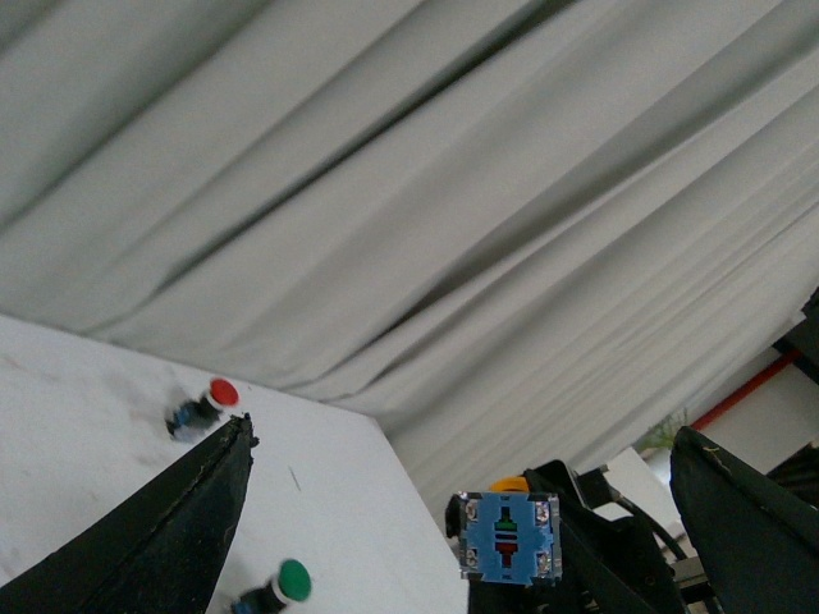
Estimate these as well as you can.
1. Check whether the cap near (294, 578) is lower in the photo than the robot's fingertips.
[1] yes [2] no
[1] yes
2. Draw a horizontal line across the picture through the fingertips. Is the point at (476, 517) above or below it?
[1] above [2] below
[2] below
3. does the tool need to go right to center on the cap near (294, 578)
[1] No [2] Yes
[1] No
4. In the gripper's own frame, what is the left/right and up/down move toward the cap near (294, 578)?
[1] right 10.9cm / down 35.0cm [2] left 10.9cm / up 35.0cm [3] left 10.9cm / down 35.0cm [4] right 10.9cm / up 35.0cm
[3] left 10.9cm / down 35.0cm
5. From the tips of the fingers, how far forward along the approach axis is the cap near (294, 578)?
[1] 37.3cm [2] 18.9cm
[2] 18.9cm
